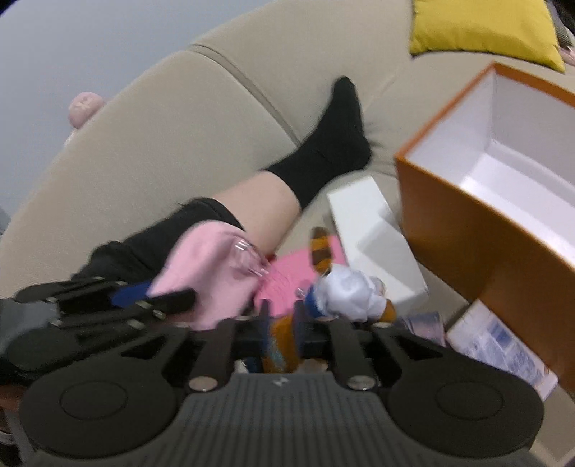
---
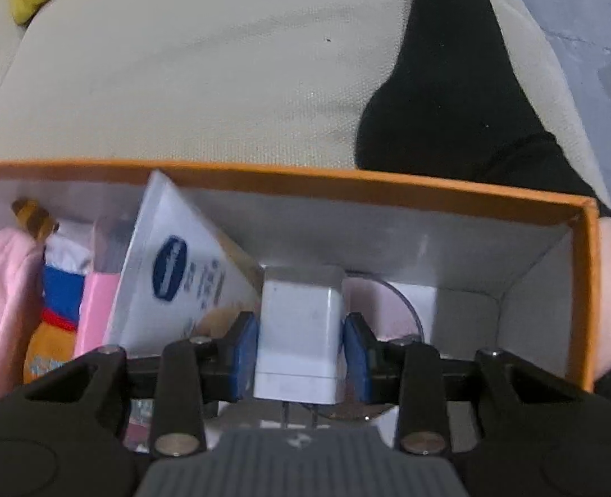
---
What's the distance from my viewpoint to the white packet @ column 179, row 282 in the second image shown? about 12.6 centimetres
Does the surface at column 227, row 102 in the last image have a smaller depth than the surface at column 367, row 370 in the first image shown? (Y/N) N
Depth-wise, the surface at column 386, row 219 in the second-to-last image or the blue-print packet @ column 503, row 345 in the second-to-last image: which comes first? the blue-print packet @ column 503, row 345 in the second-to-last image
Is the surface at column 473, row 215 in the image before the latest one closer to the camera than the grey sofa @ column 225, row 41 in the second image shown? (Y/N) Y
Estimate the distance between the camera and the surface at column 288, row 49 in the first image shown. about 39.5 centimetres
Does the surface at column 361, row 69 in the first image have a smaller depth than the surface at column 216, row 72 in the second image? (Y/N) N
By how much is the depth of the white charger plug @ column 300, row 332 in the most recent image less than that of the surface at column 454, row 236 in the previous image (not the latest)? 2.7 centimetres
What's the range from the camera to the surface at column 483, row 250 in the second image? about 12.8 centimetres
